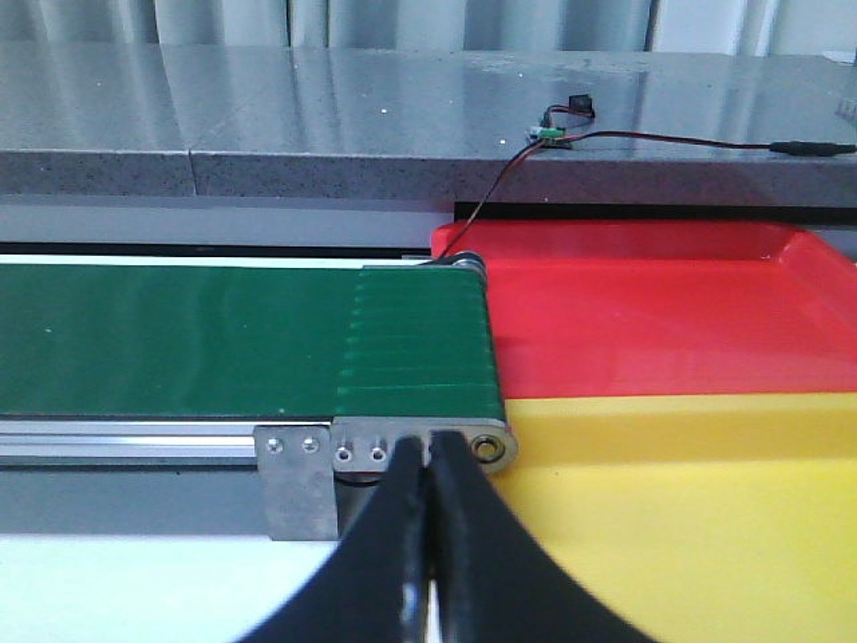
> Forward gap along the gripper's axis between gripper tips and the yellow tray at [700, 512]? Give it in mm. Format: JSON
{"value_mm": 177}
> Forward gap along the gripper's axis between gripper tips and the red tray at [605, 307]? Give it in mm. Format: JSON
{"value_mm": 390}
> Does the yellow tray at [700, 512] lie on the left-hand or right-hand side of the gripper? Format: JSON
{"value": "right"}
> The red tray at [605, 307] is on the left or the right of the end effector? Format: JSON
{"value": "right"}
